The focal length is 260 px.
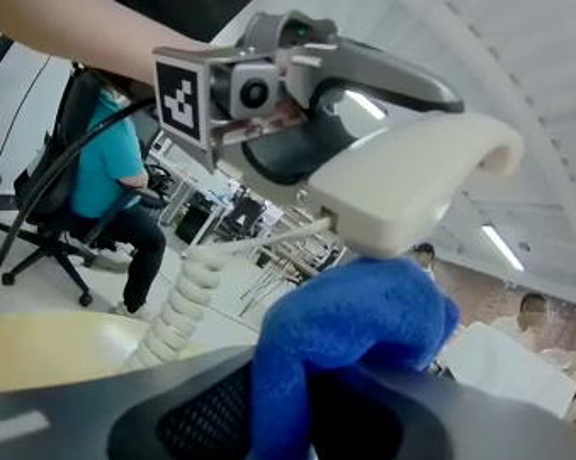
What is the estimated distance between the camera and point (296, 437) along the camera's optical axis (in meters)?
0.076

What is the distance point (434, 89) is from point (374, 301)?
0.370 ft

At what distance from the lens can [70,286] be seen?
3.928 feet

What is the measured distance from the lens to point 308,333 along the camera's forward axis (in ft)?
0.258

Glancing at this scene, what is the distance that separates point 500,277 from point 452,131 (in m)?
5.369

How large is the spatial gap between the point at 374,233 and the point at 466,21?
7.737 feet

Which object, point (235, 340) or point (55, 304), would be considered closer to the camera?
point (55, 304)

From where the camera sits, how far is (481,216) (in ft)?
11.628

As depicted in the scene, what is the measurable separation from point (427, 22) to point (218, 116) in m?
2.204

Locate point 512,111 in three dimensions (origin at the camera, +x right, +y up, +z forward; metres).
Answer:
(1.799, 0.943, 1.551)

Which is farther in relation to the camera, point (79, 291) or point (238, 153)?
point (79, 291)

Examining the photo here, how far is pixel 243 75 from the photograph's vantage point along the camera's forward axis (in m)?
0.124

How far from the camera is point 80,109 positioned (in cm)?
79.7

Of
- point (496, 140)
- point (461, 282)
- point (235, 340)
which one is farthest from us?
point (461, 282)

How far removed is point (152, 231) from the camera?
1.335 m

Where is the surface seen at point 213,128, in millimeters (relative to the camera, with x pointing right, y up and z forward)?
(-45, 61, 143)

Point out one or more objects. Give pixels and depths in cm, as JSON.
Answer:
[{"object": "cloth", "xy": [345, 323], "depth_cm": 8.0}, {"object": "handset", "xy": [413, 185], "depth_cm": 8.8}]

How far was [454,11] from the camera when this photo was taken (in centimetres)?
132.1
